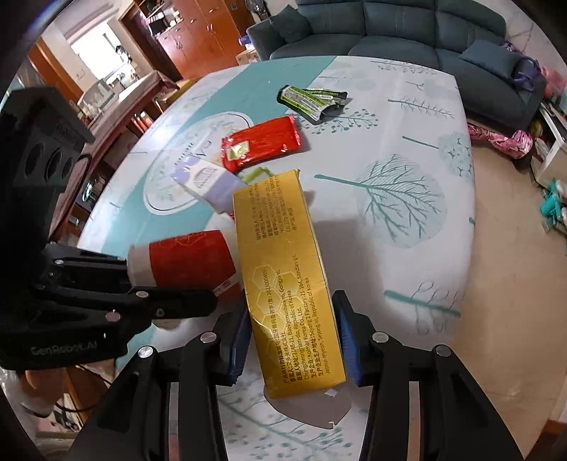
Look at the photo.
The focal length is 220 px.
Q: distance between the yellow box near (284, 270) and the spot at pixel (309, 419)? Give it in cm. 8.1cm
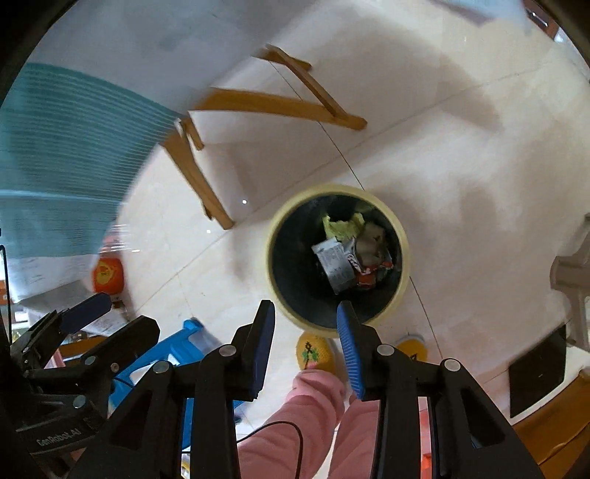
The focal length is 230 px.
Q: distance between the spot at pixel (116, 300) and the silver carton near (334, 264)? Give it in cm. 150.4cm
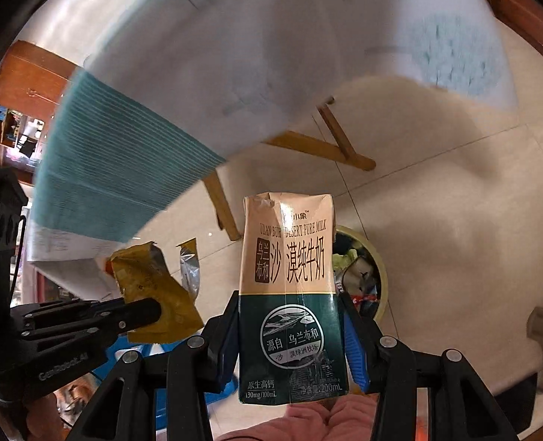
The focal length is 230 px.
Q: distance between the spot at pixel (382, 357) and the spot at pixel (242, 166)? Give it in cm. 88.6cm
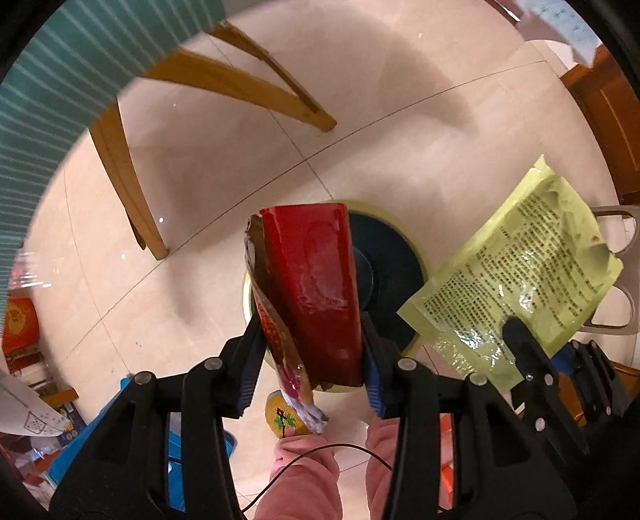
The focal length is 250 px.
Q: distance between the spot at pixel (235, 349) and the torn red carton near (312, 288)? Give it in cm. 3.8cm
